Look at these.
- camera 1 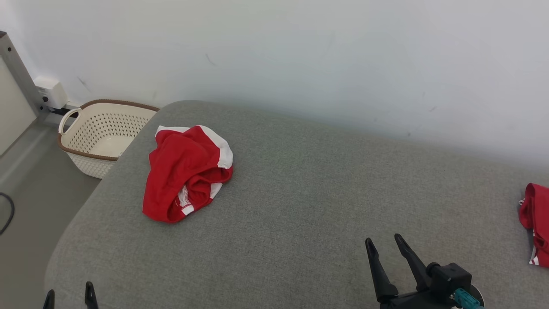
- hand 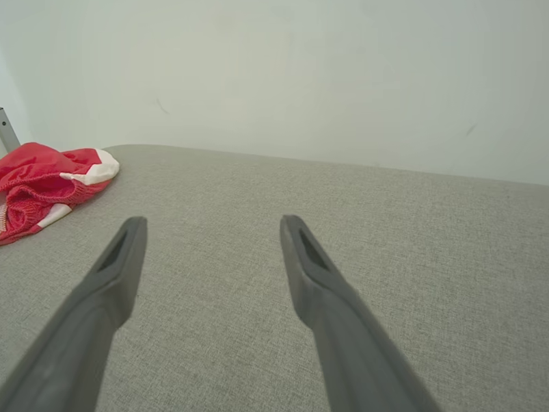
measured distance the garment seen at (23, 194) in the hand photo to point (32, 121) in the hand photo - 77.2 centimetres
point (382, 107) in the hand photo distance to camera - 52.1 centimetres
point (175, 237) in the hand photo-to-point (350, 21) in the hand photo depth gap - 18.4 centimetres
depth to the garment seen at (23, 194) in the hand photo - 33.1 centimetres
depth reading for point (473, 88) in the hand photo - 46.6 centimetres
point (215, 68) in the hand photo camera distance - 59.6 centimetres
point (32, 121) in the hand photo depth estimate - 90.6 centimetres
